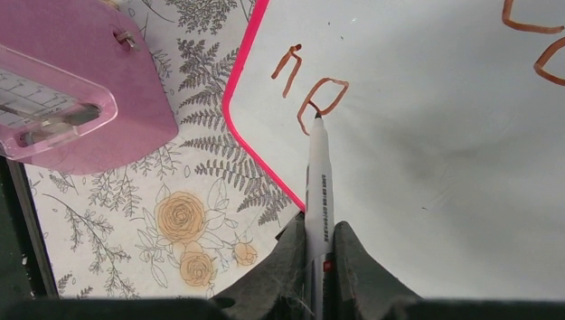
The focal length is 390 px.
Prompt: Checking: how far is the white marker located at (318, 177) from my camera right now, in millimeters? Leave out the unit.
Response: 143

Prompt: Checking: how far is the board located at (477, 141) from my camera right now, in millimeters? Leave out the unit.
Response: 153

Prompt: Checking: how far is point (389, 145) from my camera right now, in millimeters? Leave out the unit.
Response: 190

